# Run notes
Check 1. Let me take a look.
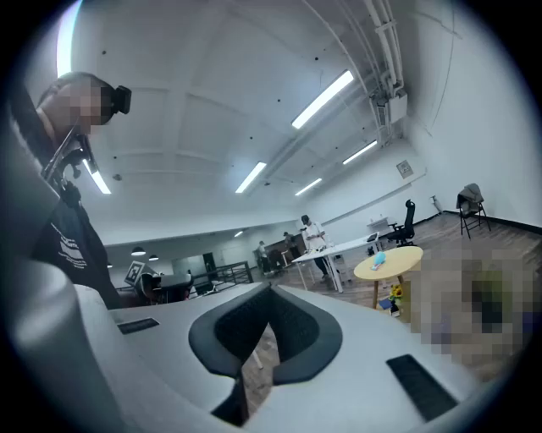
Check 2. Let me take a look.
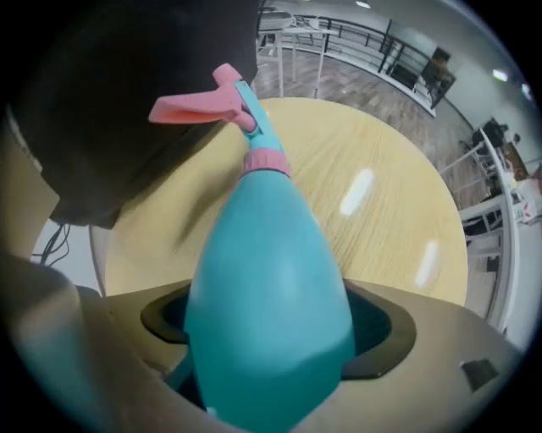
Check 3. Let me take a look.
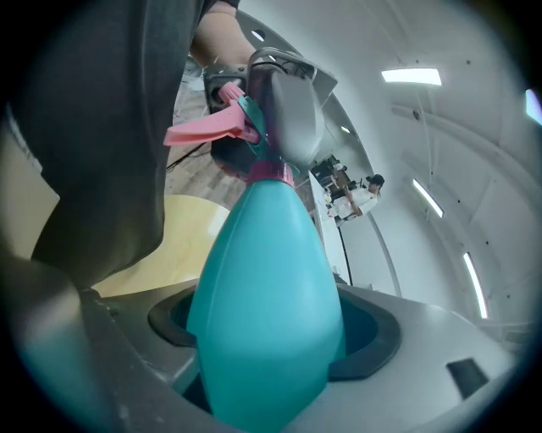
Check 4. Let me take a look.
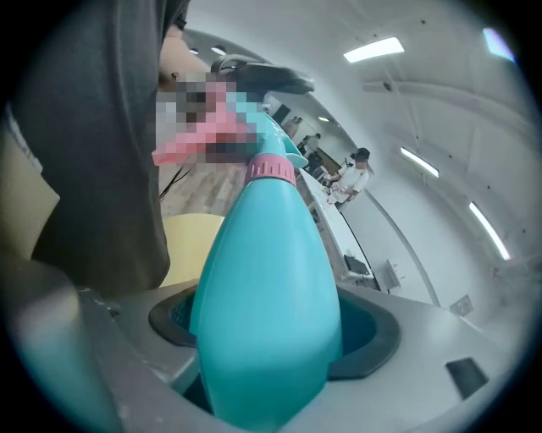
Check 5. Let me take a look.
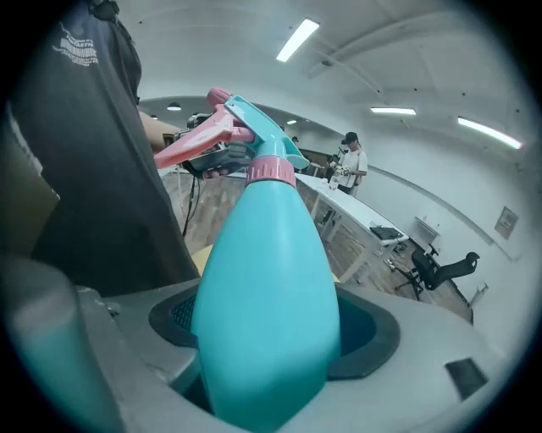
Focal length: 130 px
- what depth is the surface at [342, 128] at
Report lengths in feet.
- 12.4 ft or so.
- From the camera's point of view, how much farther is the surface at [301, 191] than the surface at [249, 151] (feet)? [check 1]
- Approximately 6.2 ft.
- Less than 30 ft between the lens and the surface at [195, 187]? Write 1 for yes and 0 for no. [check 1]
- 1
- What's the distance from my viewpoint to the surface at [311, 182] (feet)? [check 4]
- 6.0 ft.
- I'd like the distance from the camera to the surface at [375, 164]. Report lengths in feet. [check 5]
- I'd estimate 12.0 ft.
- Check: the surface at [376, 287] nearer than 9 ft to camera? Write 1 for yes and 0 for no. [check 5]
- 1
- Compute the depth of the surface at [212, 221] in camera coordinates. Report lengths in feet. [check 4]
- 1.6 ft, roughly.
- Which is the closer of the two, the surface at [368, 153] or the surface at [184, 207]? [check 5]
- It's the surface at [184, 207].
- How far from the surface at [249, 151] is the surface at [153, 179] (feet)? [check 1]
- Roughly 10.3 ft.
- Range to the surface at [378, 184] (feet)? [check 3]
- About 5.2 ft.
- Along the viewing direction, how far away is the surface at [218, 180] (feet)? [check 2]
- Its depth is about 0.5 ft.
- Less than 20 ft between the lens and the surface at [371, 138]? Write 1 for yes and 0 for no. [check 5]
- 1
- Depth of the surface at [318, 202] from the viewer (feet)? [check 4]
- The surface at [318, 202] sits about 4.5 ft away.
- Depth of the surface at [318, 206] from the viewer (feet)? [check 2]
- Estimated at 0.4 ft.
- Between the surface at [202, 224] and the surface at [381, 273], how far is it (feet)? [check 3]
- Roughly 15.8 ft in a straight line.
